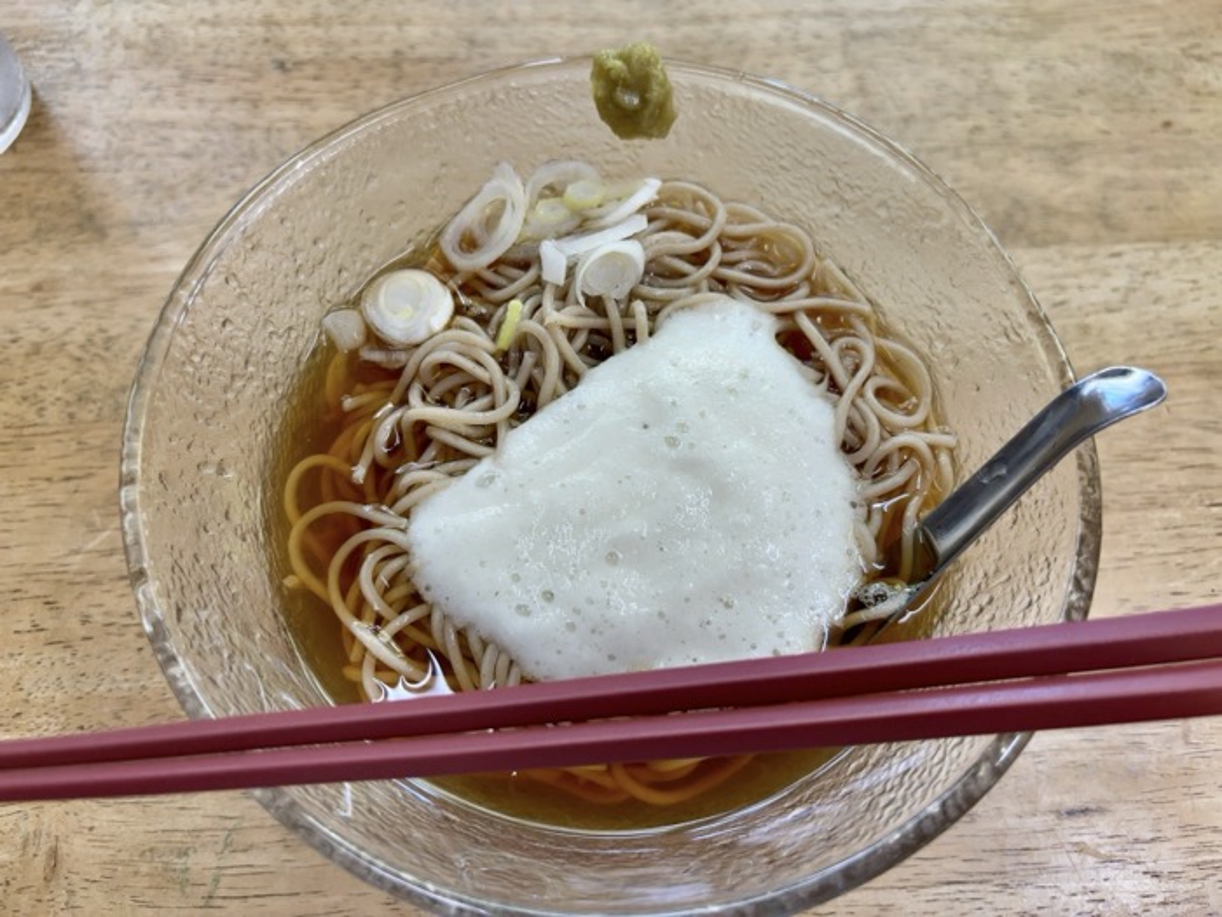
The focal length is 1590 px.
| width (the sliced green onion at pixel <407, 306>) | 0.017m |
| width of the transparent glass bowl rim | 0.171m |
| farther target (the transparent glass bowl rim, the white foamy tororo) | the white foamy tororo |
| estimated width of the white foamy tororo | 0.089m |
